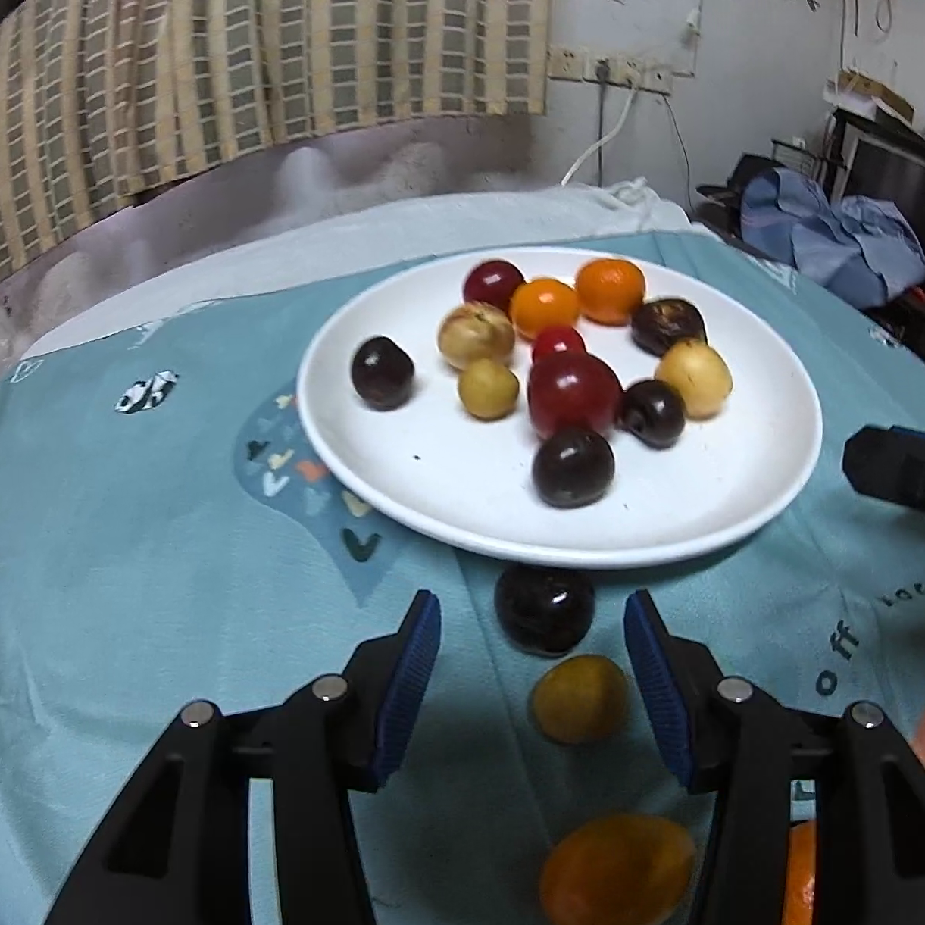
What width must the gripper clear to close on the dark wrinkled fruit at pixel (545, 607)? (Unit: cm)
3.0 cm.
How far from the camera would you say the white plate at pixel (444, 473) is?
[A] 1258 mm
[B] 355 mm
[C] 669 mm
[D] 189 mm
[D]
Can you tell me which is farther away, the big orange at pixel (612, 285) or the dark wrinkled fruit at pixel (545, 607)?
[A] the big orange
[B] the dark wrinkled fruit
[A]
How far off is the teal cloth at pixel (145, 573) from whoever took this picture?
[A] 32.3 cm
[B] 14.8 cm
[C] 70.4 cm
[B]
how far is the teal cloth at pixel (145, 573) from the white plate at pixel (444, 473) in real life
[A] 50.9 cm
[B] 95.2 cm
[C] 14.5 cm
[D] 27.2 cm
[C]
